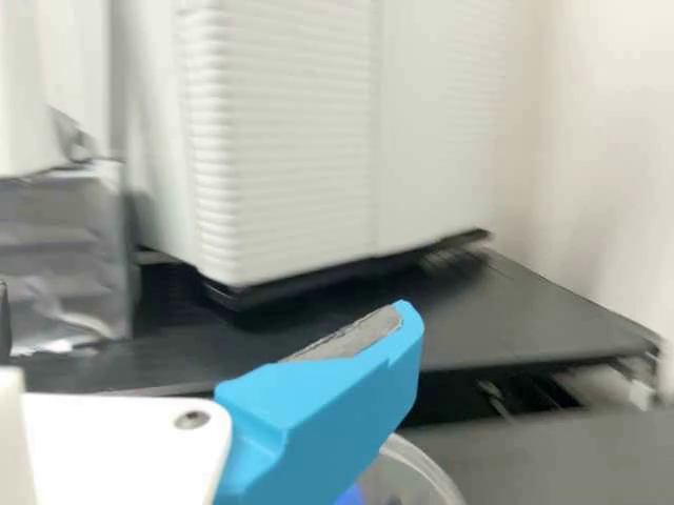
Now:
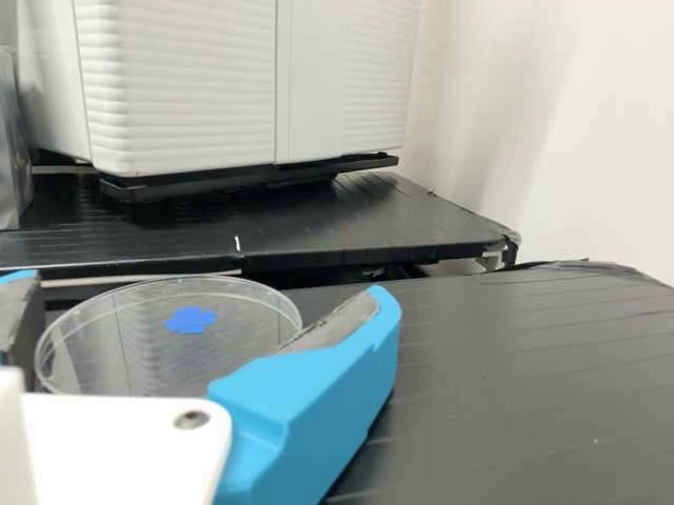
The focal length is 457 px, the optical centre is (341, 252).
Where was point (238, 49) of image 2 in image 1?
[341, 150]
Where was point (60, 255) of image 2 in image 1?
[171, 373]
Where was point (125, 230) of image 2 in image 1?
[230, 337]
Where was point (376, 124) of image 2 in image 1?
[471, 202]
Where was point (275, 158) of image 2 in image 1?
[373, 250]
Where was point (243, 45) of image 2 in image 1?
[346, 145]
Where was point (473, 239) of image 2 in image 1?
[610, 346]
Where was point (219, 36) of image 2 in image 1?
[324, 140]
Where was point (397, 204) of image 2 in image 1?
[504, 292]
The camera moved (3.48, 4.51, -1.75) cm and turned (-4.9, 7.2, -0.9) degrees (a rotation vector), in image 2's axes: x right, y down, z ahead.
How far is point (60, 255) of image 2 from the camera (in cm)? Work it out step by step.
Same point in image 1: (171, 373)
Lens distortion: small
Without the rotation = (171, 373) rotated by (4.9, -7.2, 0.9) degrees = (104, 334)
Disparity in y = 334 - 255 = 79 px
Pixels from centre = 334 - 252 = 82 px
Depth = (focal length * move down - pixels from centre * move ahead) / disparity = (457 * 4.51 - 82 * (-1.75)) / 79 = (2061.07 - (-143.5)) / 79 = 2204.57 / 79 = 27.9 cm
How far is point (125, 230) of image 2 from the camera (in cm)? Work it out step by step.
Same point in image 1: (230, 337)
Lens distortion: small
Without the rotation = (230, 337) rotated by (4.9, -7.2, 0.9) degrees = (168, 297)
Disparity in y = 297 - 230 = 67 px
Pixels from centre = 297 - 252 = 45 px
Depth = (focal length * move down - pixels from centre * move ahead) / disparity = (457 * 4.51 - 45 * (-1.75)) / 67 = (2061.07 - (-78.75)) / 67 = 2139.82 / 67 = 31.9 cm
